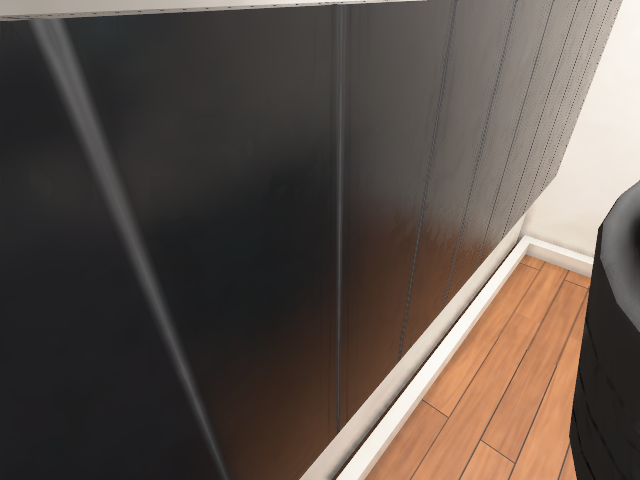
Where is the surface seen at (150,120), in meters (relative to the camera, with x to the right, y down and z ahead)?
(-0.072, -0.050, 0.150)

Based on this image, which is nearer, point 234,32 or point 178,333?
point 234,32

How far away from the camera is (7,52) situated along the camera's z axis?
0.363 ft

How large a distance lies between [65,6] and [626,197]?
380 millimetres

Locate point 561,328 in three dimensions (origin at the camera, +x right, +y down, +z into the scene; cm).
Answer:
(124.1, 45.5, 182.1)

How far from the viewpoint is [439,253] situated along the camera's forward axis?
0.515m

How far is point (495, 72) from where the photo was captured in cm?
41.8

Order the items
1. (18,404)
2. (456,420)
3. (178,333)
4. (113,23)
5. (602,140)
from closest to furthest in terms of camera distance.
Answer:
1. (113,23)
2. (18,404)
3. (178,333)
4. (456,420)
5. (602,140)

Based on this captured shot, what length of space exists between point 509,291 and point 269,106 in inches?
86.93

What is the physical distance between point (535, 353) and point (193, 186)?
196.1 centimetres

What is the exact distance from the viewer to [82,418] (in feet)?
0.583

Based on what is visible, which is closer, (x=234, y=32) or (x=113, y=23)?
(x=113, y=23)

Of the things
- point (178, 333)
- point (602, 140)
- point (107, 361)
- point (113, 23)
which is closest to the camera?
point (113, 23)

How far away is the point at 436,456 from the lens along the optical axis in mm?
1331

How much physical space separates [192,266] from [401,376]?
145.4cm

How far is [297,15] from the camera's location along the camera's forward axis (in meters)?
0.185

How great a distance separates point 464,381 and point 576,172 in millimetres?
1375

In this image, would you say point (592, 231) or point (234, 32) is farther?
point (592, 231)

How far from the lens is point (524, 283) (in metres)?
2.108

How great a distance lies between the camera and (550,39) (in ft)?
1.752

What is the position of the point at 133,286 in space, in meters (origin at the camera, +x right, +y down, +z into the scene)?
(-0.091, 0.023, 0.172)

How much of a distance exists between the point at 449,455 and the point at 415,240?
1.272 meters

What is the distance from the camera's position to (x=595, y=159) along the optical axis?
6.345ft
